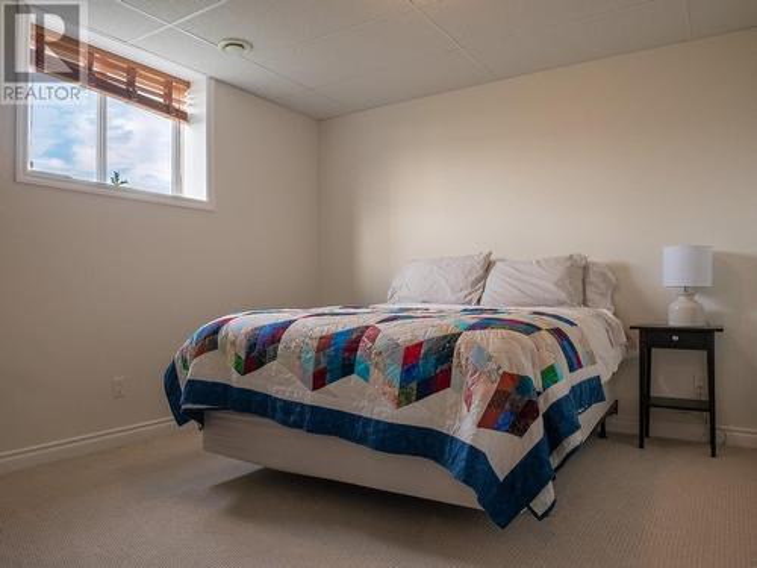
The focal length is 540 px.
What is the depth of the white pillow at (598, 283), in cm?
320.9
